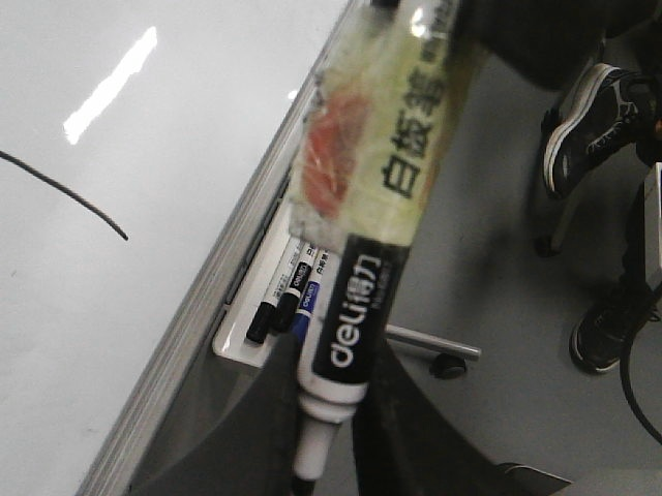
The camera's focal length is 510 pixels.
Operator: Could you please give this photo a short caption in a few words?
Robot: Taped marker beside a whiteboard
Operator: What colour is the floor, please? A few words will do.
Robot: It is grey
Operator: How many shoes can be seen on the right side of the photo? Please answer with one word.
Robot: Two
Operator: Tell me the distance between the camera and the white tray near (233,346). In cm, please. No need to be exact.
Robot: 41
